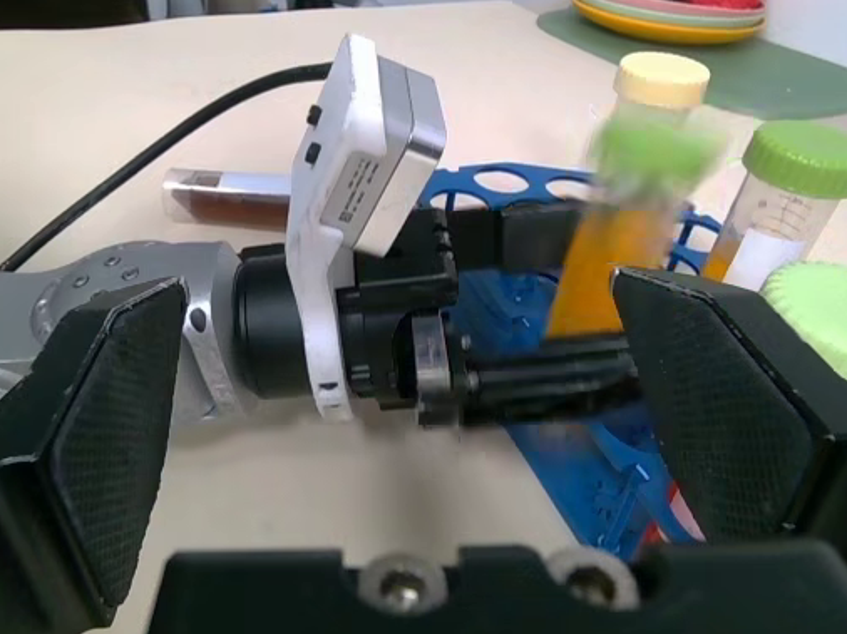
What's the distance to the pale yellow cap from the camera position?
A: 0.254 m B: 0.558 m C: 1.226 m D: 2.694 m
A
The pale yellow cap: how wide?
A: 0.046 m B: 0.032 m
B
